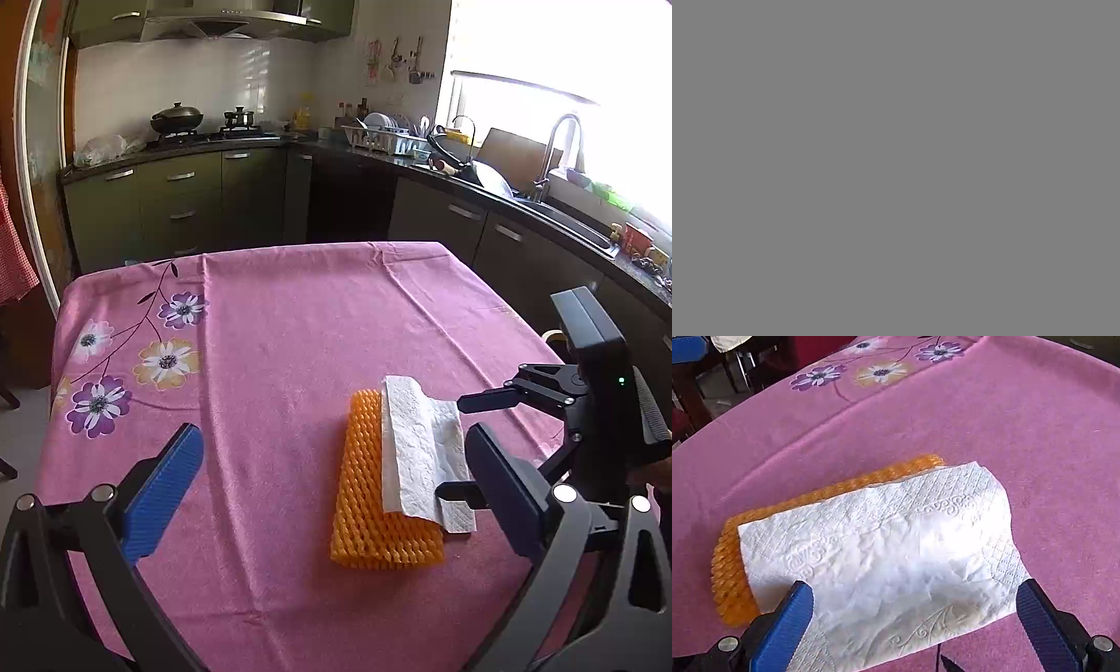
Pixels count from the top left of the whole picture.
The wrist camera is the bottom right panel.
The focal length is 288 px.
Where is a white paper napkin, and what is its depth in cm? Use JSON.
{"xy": [886, 558], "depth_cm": 12.7}
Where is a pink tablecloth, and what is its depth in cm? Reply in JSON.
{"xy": [1076, 446], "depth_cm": 19.8}
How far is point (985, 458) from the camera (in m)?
0.196
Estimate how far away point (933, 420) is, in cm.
23.0
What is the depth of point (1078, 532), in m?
0.150
